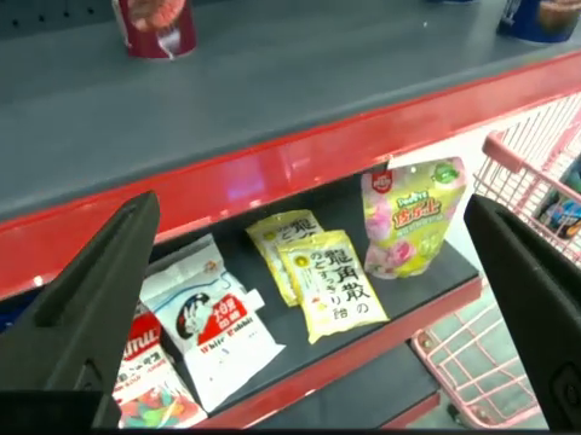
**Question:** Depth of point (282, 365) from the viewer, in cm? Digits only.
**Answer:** 57.1

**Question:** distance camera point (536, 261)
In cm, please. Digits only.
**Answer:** 9.9

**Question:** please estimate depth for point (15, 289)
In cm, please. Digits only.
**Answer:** 21.8

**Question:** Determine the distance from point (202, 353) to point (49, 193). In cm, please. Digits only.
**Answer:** 38.3

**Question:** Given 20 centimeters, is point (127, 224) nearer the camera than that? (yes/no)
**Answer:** Yes.

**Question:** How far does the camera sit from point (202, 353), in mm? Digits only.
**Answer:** 546

